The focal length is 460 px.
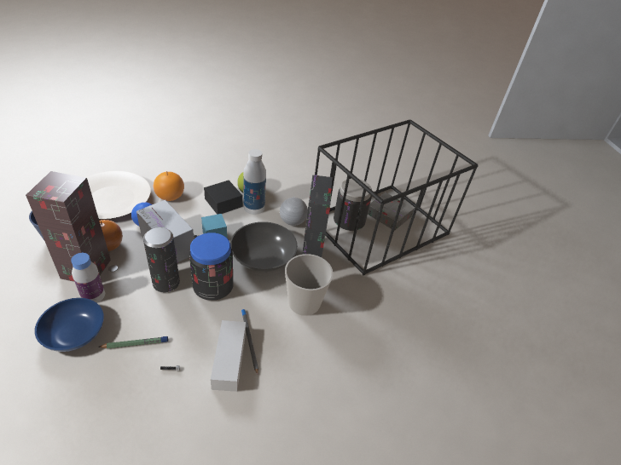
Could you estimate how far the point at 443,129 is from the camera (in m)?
1.50

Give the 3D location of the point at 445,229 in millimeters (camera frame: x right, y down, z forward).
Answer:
(329, -7, 1113)

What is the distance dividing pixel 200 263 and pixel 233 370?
20.0cm

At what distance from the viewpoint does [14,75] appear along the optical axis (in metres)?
1.49

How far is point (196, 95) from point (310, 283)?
89.1 cm

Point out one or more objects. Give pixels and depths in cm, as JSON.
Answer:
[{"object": "jar", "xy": [211, 266], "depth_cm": 83.0}, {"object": "bowl", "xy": [69, 324], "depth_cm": 82.0}, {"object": "box", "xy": [317, 215], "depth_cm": 86.2}, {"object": "bottle", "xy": [87, 278], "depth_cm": 81.6}]

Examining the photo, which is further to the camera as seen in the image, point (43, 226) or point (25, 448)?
point (43, 226)

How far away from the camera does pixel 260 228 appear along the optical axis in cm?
102.5

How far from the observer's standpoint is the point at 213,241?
0.85 metres

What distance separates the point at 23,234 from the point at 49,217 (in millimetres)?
260

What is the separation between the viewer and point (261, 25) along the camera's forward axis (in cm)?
204.0

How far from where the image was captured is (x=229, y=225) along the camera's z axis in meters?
1.06

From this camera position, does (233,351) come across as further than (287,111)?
No

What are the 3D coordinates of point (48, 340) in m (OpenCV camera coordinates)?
(-0.457, 0.188, 0.786)

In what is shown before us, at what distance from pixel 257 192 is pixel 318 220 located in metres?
0.24

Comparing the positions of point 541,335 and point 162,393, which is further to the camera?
point 541,335

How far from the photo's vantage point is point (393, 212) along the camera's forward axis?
1.11 metres

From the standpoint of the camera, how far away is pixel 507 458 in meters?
0.73
